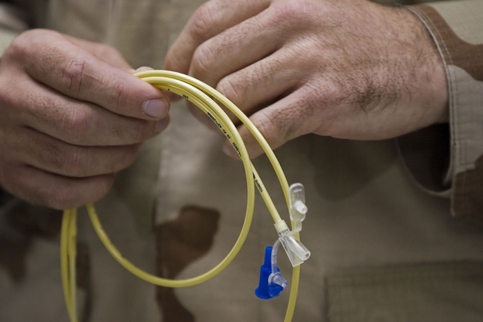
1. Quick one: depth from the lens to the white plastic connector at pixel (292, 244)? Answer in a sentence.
Seen from the camera, the white plastic connector at pixel (292, 244) lies at a depth of 26.5 cm.
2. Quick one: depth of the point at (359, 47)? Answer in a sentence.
Seen from the camera, the point at (359, 47) lies at a depth of 31.6 cm.
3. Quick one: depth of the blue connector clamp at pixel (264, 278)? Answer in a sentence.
Seen from the camera, the blue connector clamp at pixel (264, 278) lies at a depth of 28.2 cm.
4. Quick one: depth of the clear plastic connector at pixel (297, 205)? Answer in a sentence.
Seen from the camera, the clear plastic connector at pixel (297, 205) lies at a depth of 25.8 cm.
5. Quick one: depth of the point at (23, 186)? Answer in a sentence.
Seen from the camera, the point at (23, 186) lies at a depth of 36.0 cm.
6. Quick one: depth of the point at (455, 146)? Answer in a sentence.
Seen from the camera, the point at (455, 146) lies at a depth of 33.8 cm.
